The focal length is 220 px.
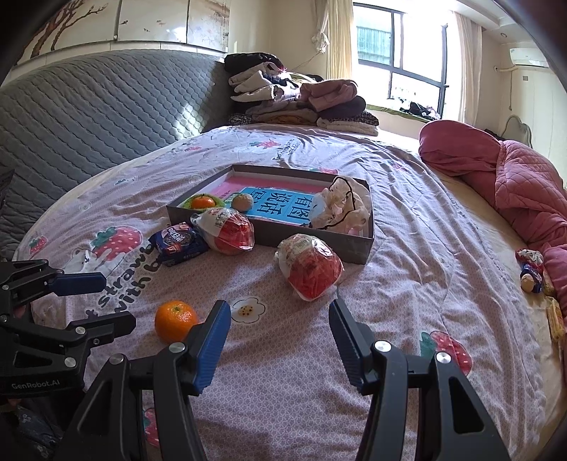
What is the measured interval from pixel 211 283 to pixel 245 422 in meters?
0.147

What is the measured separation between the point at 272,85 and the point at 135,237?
1360 millimetres

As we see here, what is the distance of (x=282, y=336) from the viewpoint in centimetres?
18.0

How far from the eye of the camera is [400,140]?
1.061m

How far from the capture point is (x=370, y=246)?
241mm

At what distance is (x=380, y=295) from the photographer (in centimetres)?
20.8

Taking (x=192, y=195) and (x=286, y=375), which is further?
(x=192, y=195)

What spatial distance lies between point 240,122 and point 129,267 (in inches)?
53.40

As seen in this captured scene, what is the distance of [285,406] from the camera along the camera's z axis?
12.9 cm

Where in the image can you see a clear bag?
[338,209]

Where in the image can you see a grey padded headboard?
(89, 117)

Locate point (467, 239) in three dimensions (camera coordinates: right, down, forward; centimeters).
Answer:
(33.0, -1.6, 28.1)

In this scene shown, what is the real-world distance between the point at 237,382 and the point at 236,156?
0.607 meters

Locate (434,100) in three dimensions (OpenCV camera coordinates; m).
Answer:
(2.413, -2.327, 2.175)

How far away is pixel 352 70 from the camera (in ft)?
6.042

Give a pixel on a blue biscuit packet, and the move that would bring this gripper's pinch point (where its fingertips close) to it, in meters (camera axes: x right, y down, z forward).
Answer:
(177, 243), offset (-0.126, -0.042, 0.112)

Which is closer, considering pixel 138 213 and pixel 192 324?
pixel 192 324

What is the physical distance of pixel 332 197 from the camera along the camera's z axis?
0.309 meters

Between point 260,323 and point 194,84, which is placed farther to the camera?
point 194,84

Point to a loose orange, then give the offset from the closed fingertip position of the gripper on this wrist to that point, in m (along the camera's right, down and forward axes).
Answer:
[175, 320], offset (-0.091, 0.025, 0.033)

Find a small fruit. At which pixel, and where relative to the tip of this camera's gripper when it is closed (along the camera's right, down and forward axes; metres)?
[242, 202], offset (-0.062, -0.107, 0.198)

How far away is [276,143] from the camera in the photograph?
0.723 m

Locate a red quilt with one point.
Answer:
[514,184]
